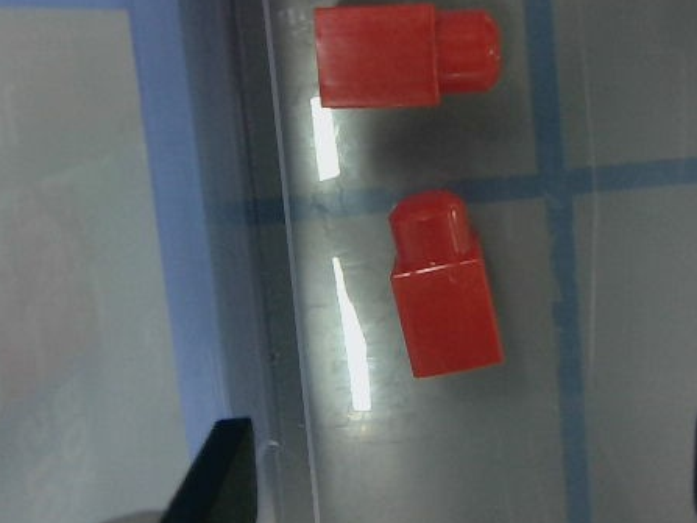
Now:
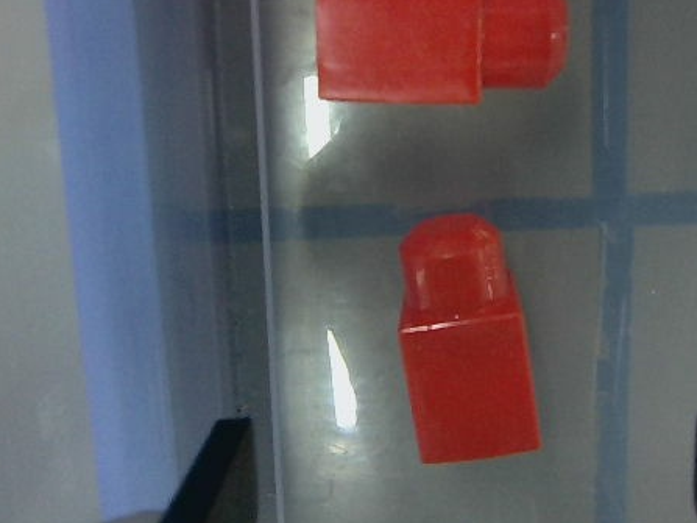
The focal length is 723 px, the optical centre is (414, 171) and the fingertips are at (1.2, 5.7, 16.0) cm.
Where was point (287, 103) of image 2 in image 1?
[298, 114]
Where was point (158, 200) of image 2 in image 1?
[207, 191]
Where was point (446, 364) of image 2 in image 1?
[427, 301]
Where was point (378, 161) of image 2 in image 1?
[369, 155]
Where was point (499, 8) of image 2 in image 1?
[448, 35]
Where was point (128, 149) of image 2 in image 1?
[186, 153]
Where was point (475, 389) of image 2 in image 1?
[449, 317]
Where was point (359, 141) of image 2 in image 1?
[354, 140]
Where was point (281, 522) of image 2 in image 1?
[310, 449]
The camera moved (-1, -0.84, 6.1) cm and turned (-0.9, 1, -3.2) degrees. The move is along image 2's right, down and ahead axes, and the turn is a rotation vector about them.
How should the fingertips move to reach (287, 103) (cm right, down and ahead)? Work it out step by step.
Same point in image 1: (298, 114)
Lens distortion: small
Without the rotation = (298, 114) rotated by (0.9, -1, 3.2) degrees = (289, 96)
Parallax in y = 96 - 103 = -7 px, too small to triangulate
Depth: about 20.0 cm
Right of the camera = (x - centre x) * depth / focal length = (287 - 414) * 20.0 / 723 = -3.5 cm
Down from the camera = (y - centre y) * depth / focal length = (103 - 171) * 20.0 / 723 = -1.9 cm
Offset = (right, down, depth) - fingertips = (-3.5, -1.9, 20.0) - (1.2, 5.7, 16.0) = (-4.7, -7.6, 4.0) cm
Between the fingers? no
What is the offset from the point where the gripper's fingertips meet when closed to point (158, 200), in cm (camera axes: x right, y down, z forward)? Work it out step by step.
Same point in image 1: (207, 191)
Lens distortion: small
Without the rotation = (207, 191) rotated by (0.9, -1, 3.2) degrees = (193, 168)
Parallax in x = 193 - 158 = 35 px
Pixels from centre = 193 - 414 = -221 px
Depth = (focal length * move right - pixels from centre * move ahead) / parallax = (723 * (-1) - (-221) * 6.1) / 35 = (-723 - (-1348.1)) / 35 = 625.1 / 35 = 17.9 cm
Right of the camera = (x - centre x) * depth / focal length = (158 - 414) * 17.9 / 723 = -6.3 cm
Down from the camera = (y - centre y) * depth / focal length = (200 - 171) * 17.9 / 723 = 0.7 cm
Offset = (right, down, depth) - fingertips = (-6.3, 0.7, 17.9) - (1.2, 5.7, 16.0) = (-7.5, -5.0, 1.9) cm
Between the fingers? no
